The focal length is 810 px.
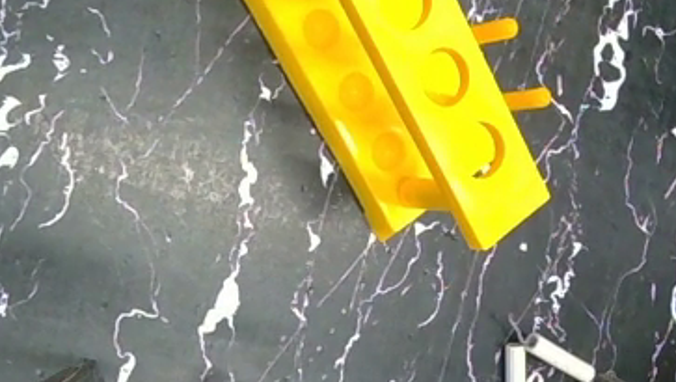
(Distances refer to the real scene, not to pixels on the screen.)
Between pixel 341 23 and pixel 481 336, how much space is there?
17.9 cm

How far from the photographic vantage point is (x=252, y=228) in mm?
373

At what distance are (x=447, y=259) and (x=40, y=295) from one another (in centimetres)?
19.9

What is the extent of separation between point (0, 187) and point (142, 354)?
0.302ft

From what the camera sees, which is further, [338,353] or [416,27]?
[338,353]

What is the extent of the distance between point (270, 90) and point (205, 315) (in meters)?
0.107

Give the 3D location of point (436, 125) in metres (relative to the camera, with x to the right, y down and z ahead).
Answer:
(0.037, -0.024, 0.306)

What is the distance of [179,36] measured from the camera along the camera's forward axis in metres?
0.357

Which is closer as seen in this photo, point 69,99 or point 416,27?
point 416,27

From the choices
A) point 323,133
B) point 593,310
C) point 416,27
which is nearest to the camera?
point 416,27

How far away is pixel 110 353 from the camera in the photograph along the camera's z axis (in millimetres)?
348

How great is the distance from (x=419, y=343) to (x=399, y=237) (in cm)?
5.7

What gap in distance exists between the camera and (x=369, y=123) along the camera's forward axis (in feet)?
1.243

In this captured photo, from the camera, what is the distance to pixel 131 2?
13.71 inches

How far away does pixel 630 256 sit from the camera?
469mm

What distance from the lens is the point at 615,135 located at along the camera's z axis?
0.460 metres

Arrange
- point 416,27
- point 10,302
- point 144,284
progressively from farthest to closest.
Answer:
point 144,284 > point 10,302 > point 416,27

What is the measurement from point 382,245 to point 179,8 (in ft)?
0.474

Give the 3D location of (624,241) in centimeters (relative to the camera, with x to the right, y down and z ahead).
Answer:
(16.7, 3.0, 46.6)

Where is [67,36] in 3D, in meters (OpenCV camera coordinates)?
(-0.110, -0.062, 0.338)

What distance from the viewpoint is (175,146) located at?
1.172ft

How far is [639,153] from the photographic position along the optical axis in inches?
18.41

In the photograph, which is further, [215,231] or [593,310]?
[593,310]
